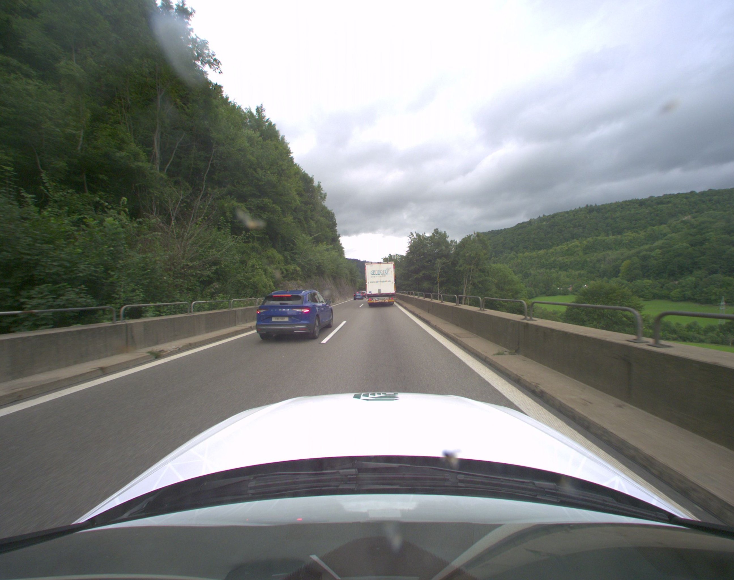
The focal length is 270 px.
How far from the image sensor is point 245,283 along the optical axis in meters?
20.5

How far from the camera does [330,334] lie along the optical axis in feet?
31.3

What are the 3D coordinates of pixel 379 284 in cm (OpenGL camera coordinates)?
(66, 30, -2331)

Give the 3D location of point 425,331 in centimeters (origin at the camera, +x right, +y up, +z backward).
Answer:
(191, -152, -990)

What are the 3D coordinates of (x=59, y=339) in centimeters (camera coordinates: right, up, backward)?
(-587, -94, -515)

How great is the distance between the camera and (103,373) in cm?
525

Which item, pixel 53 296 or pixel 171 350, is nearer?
pixel 171 350

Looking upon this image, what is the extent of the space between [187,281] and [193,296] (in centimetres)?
198

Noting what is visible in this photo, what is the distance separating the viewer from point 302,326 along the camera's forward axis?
7.44 meters

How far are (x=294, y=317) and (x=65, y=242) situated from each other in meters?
8.16

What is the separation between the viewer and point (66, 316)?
9048mm

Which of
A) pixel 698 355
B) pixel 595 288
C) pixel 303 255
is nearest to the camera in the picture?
pixel 698 355

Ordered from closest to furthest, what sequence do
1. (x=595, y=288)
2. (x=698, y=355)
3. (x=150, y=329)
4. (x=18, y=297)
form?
1. (x=698, y=355)
2. (x=150, y=329)
3. (x=18, y=297)
4. (x=595, y=288)

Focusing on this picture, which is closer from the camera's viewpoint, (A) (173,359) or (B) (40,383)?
(B) (40,383)

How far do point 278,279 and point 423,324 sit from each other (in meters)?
16.2

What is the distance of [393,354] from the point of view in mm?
6369

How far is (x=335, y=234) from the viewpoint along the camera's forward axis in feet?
237

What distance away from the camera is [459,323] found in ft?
32.2

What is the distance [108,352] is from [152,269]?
6.66 meters

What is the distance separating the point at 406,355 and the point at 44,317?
1016cm

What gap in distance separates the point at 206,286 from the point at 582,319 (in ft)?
259

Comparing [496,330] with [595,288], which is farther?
[595,288]

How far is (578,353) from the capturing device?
4.00 metres
